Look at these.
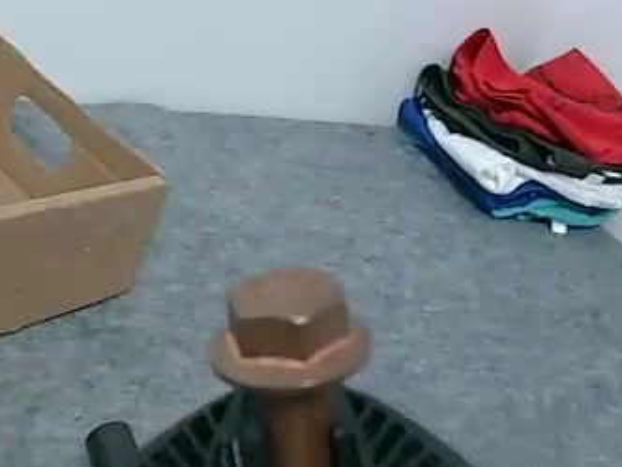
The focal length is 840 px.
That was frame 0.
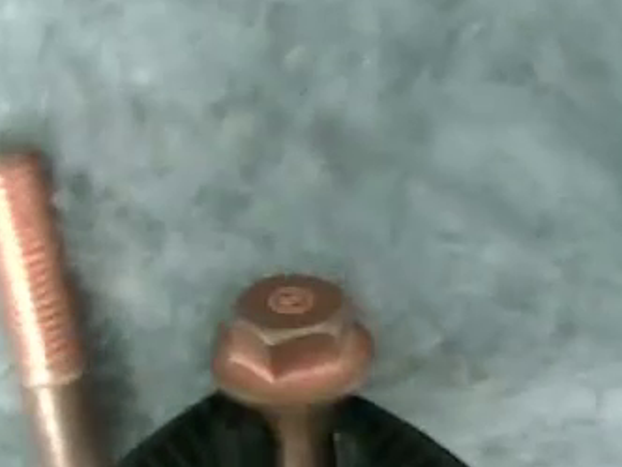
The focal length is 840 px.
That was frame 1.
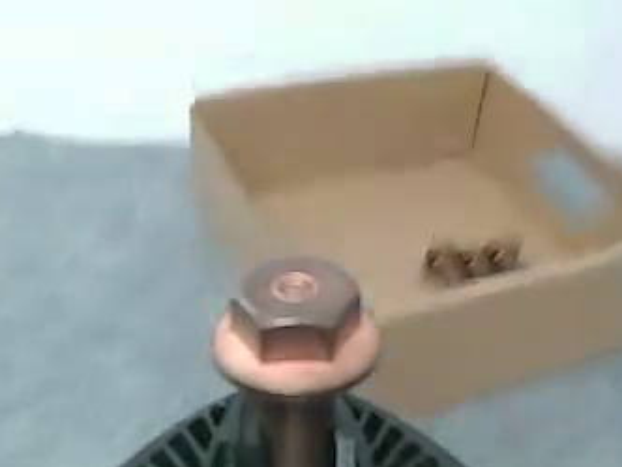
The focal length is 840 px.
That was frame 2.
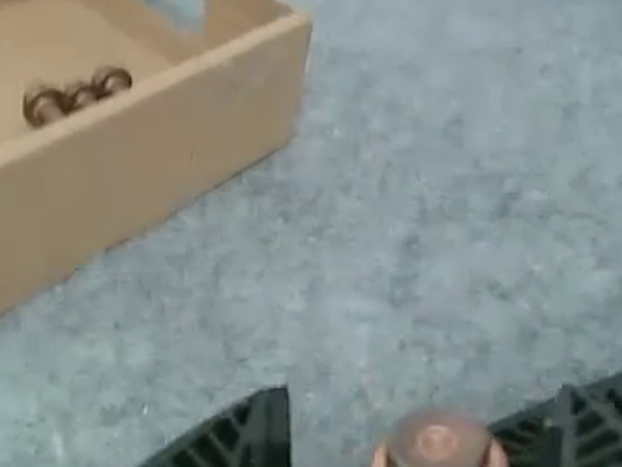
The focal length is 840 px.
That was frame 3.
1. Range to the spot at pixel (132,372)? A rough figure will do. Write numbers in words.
Thirty-one centimetres
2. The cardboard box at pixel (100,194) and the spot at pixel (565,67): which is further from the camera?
The spot at pixel (565,67)
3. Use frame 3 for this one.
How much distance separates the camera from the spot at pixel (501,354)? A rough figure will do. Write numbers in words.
Thirty-four centimetres
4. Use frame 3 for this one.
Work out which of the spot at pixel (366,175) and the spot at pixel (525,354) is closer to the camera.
The spot at pixel (525,354)
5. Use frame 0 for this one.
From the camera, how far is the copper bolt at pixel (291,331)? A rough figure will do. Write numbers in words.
Eleven centimetres
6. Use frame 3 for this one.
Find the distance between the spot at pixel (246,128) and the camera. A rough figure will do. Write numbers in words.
Thirty-eight centimetres
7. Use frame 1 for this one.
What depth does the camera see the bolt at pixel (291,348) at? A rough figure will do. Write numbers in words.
Ten centimetres
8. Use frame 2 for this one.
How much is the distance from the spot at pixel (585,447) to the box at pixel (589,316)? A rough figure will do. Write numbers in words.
Six centimetres
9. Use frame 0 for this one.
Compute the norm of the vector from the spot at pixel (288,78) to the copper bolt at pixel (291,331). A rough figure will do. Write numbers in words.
Fifty-seven centimetres
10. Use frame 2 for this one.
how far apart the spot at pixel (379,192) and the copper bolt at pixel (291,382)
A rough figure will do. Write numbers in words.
Forty-one centimetres
